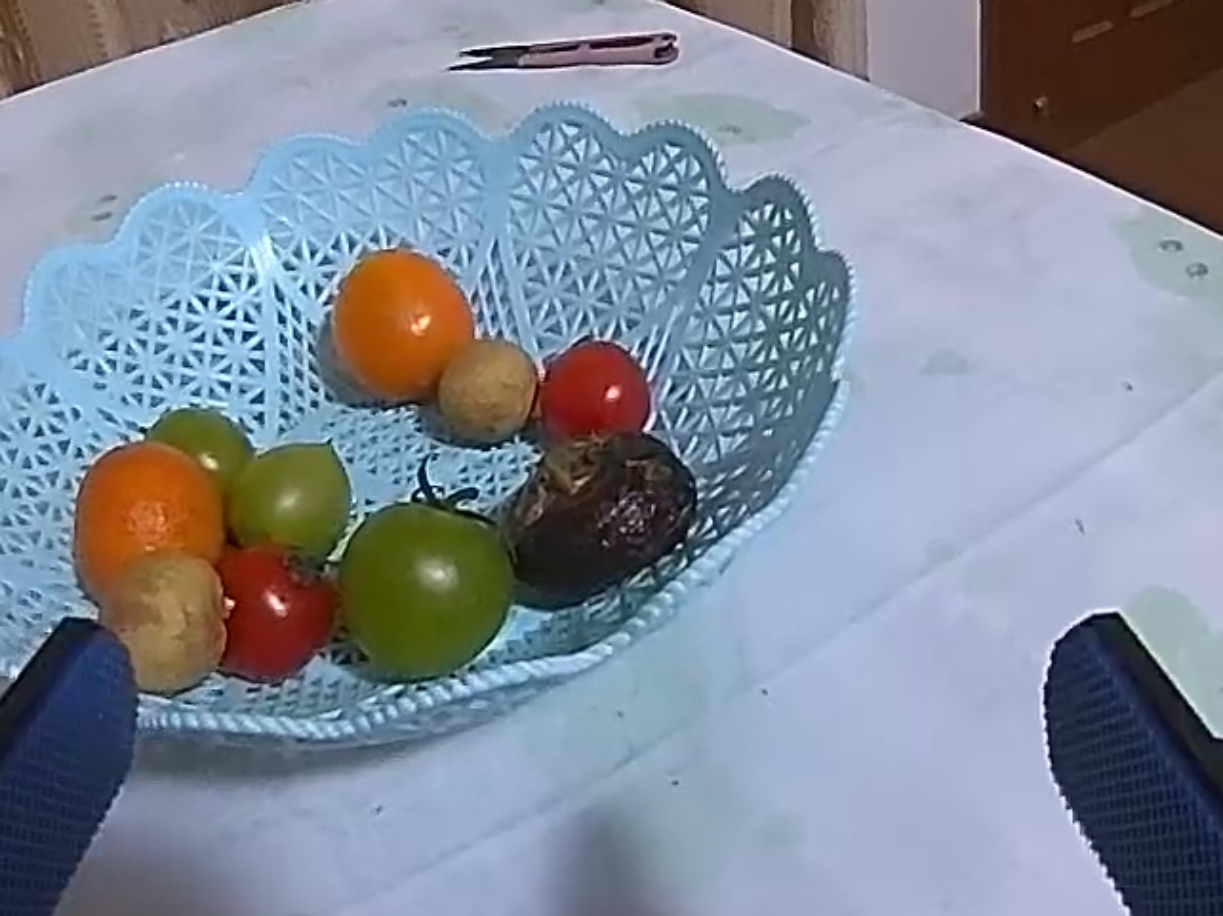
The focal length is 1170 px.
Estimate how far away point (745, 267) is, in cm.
27.7
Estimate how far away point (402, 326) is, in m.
0.295
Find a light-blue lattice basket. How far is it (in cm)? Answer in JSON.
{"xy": [576, 233], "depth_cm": 31.9}
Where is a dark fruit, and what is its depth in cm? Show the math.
Position in the image: (608, 507)
Edges: (567, 443), (628, 578)
Size in pixels = sqrt((628 - 567)**2 + (578 - 443)**2) = 148 px
Actual size ~ 3.0 cm
Depth = focal length * actual size / size in pixels = 1170 * 3.0 / 148 = 23.7 cm
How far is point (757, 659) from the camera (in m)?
0.225
